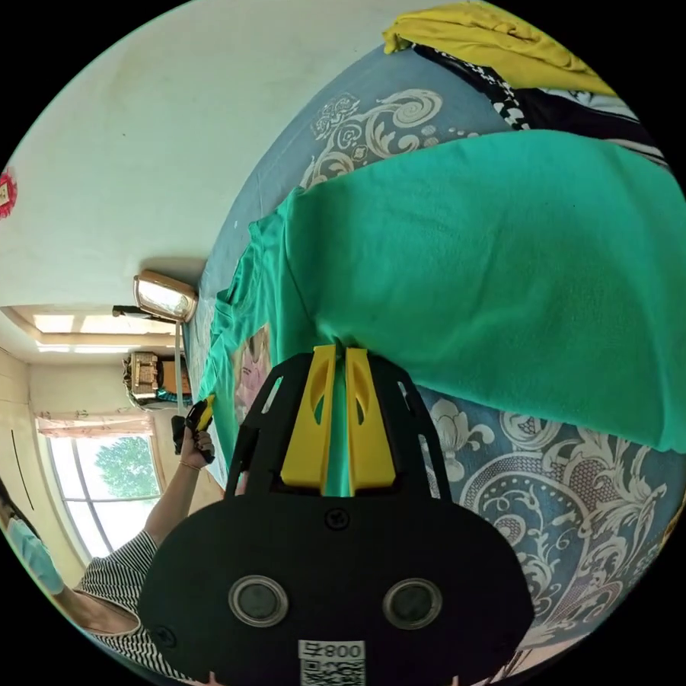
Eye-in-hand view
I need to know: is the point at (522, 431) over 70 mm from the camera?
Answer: yes
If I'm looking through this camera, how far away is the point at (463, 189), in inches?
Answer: Approximately 6.2 in.
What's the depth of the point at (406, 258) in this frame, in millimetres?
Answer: Looks like 202 mm.
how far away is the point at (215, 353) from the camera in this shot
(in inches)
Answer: It's 28.8 in away.
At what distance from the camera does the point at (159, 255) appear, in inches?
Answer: It's 34.4 in away.
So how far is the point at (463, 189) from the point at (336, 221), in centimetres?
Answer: Approximately 16.2 cm.
